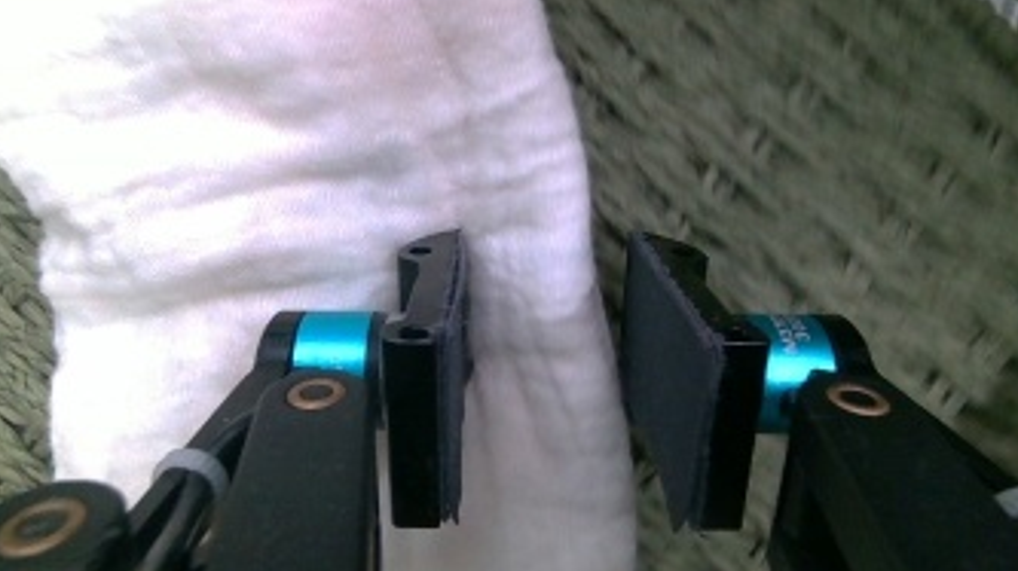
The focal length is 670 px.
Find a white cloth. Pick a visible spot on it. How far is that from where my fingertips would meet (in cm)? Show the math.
Where the fingertips would meet: pixel (537, 300), depth ≈ 11.4 cm
White cloth: pixel (252, 65), depth ≈ 9.4 cm
Forward = object depth - fingertip depth = 9.4 - 11.4 = -2.0 cm
Right of the fingertips ≈ -4.2 cm
Down from the fingertips ≈ -3.5 cm
Distance = sqrt(forward^2 + right^2 + down^2) = sqrt((-2.0)^2 + (-4.2)^2 + (-3.5)^2) = 5.8 cm
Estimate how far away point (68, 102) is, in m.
0.095
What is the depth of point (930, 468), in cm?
6.0
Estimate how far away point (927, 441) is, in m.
0.063
